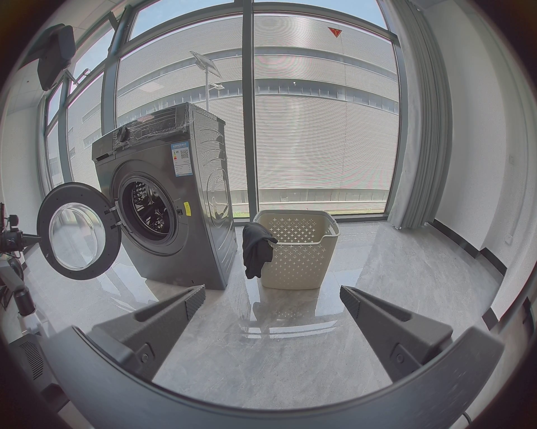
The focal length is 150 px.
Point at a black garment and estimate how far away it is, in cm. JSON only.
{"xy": [256, 236], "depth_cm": 53.3}
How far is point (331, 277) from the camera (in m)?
0.75
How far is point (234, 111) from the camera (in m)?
0.94
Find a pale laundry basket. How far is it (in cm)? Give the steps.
Pixel: (306, 234)
Edges: (296, 210), (296, 289)
Size in pixels = 289 - 210 = 79 px
True size ≈ 41.4 cm
Distance from the camera = focal length × true size / size in pixels = 150 × 41.4 / 79 = 78.6 cm
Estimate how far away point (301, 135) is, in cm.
106.8
